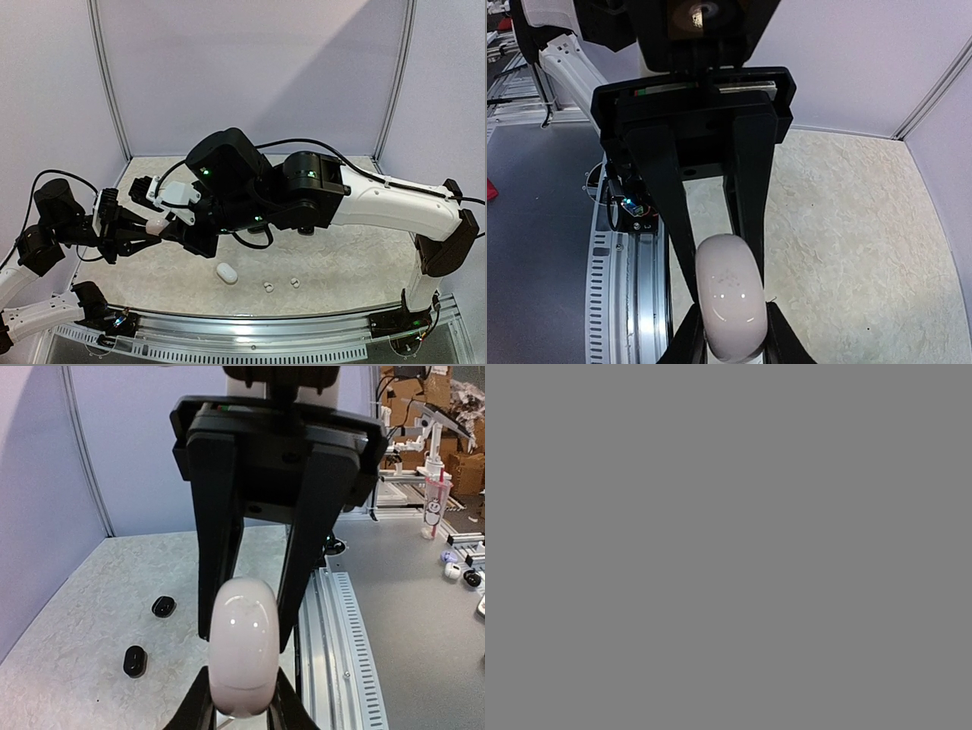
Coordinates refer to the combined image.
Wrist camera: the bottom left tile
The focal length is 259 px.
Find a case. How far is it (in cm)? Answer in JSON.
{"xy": [244, 642], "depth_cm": 6.6}
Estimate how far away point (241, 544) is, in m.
0.76
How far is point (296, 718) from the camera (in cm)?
6.0
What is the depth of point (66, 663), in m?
0.43
